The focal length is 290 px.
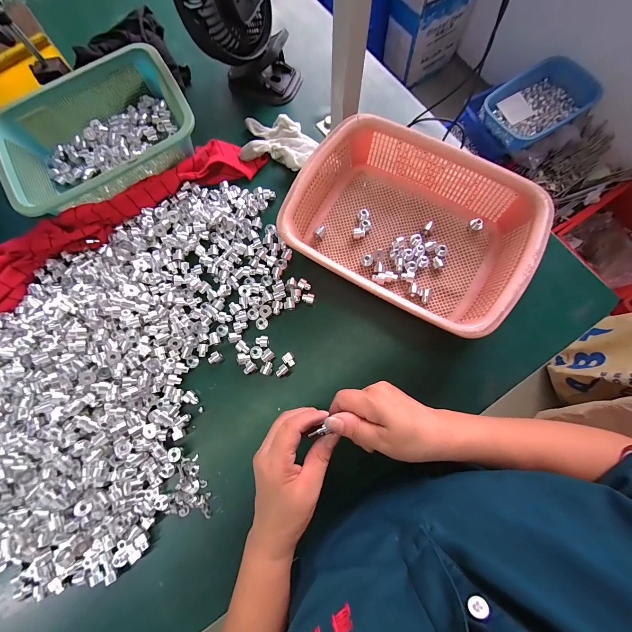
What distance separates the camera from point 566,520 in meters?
0.205

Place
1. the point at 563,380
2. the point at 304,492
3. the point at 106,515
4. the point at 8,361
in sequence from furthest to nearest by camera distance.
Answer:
the point at 563,380
the point at 8,361
the point at 106,515
the point at 304,492

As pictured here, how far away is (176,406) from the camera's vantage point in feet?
1.251

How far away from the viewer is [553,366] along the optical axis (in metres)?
0.993

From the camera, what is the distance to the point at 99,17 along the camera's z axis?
1.881 ft

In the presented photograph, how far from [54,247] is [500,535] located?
1.995 ft

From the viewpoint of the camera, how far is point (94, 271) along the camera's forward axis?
1.367 feet

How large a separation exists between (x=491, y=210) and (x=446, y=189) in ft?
0.221

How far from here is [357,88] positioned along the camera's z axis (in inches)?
15.34

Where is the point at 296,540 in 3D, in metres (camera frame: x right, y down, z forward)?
(-0.018, 0.210, 0.275)

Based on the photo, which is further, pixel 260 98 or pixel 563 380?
pixel 563 380

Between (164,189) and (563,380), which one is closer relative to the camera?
(164,189)

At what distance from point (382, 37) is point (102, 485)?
1.659 m

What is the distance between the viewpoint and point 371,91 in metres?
0.496

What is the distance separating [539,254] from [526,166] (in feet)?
3.037

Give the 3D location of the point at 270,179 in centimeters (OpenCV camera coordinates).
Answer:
(-7.1, -21.5, 46.1)

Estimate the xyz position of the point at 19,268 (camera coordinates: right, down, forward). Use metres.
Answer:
(-0.424, -0.067, 0.420)

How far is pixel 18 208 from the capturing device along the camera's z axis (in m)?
0.393

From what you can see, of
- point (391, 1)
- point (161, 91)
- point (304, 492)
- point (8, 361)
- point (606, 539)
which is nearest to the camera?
point (606, 539)

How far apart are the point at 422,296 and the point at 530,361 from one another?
0.526 feet

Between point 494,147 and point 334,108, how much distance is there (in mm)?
913

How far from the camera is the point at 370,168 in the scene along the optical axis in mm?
445

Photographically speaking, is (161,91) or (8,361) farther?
(161,91)
